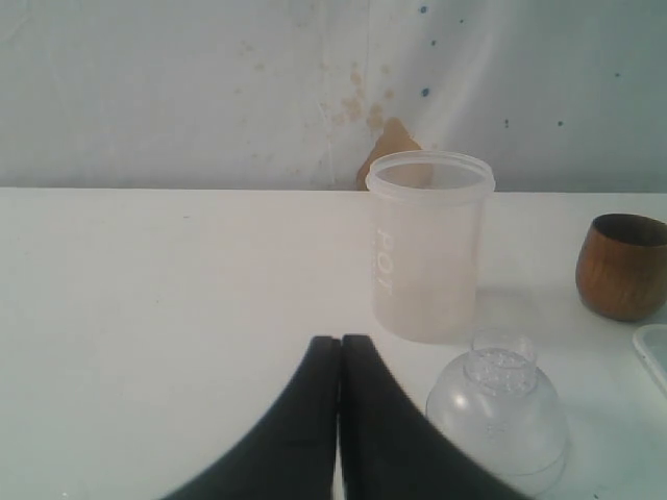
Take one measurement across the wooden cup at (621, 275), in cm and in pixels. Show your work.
Physical size ≈ 9.1 cm
Opposite edges: (621, 214), (621, 321)
Apparent size = 321 - 214 = 107 px
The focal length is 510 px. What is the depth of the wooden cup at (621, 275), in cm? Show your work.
Depth = focal length * physical size / apparent size = 510 * 9.1 / 107 = 43.4 cm
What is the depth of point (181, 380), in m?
0.384
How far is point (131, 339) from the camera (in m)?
0.429
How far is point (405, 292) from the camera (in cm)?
39.7
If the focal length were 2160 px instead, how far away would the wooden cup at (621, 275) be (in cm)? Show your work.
Depth = focal length * physical size / apparent size = 2160 * 9.1 / 107 = 183.7 cm
